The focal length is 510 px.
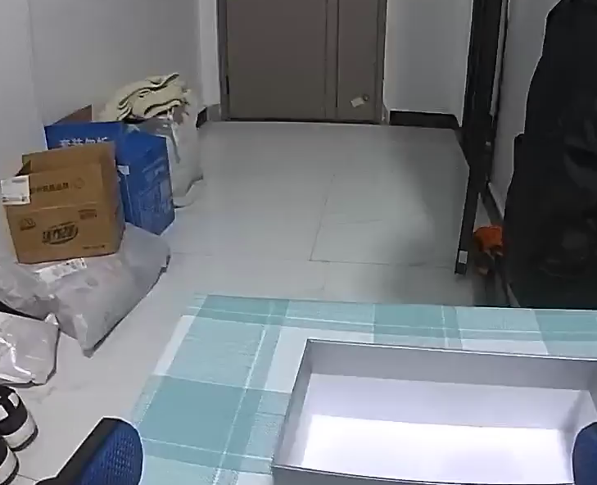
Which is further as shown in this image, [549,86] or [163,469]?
[549,86]

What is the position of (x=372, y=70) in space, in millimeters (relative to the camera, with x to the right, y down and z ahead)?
(349, -860, 2389)

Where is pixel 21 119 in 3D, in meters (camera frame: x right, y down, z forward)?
(-0.713, -0.324, 1.129)

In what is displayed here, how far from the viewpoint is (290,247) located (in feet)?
4.58

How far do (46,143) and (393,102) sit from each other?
1727 millimetres

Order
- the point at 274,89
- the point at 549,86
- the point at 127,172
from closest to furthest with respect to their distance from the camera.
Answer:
the point at 549,86, the point at 127,172, the point at 274,89

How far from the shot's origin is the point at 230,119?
262.6cm

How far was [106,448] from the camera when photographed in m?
0.09

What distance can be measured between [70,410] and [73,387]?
59mm

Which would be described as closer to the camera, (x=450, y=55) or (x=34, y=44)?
(x=34, y=44)

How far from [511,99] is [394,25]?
3.860 feet

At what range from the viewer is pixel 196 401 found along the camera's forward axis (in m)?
0.32

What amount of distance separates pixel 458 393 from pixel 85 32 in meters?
1.53

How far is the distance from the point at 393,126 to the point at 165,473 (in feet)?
7.76

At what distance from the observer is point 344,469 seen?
27.0 cm

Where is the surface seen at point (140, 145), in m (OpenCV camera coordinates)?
(-0.443, -0.274, 1.347)

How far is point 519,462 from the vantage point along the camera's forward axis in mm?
262

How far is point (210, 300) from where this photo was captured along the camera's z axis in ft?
1.41

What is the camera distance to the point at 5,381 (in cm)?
86.7

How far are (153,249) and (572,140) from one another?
998 millimetres

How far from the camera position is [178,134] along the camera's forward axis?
1518mm

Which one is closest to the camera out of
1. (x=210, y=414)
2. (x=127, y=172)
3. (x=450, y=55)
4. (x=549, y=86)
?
(x=210, y=414)

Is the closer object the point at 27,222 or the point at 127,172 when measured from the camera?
the point at 27,222
